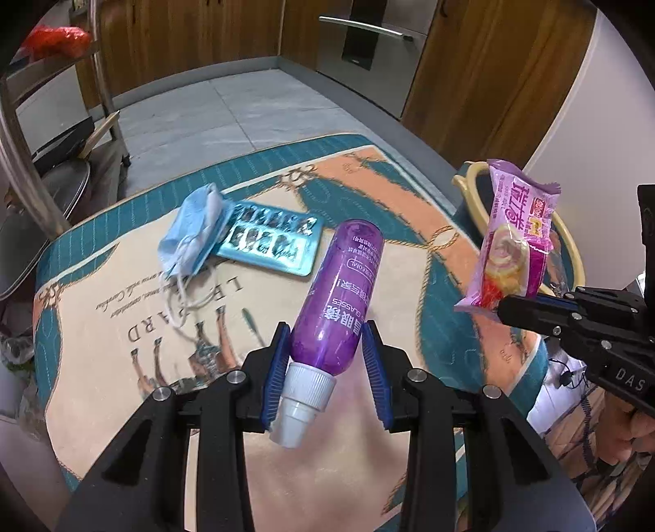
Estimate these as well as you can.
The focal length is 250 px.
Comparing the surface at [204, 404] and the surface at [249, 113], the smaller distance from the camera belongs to the surface at [204, 404].
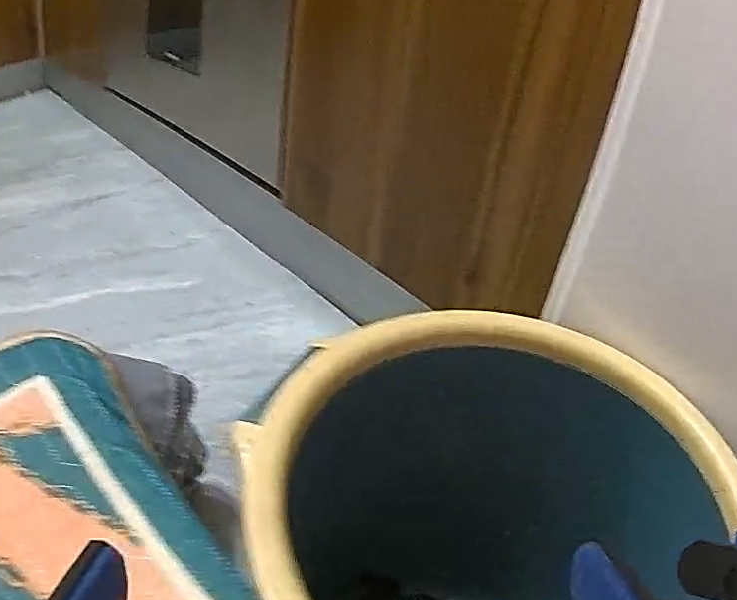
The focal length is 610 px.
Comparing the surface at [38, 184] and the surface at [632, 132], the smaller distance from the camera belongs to the surface at [632, 132].
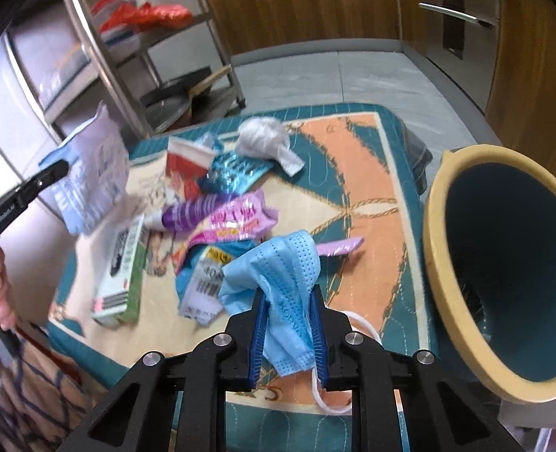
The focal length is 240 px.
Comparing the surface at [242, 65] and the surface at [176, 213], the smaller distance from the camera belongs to the surface at [176, 213].
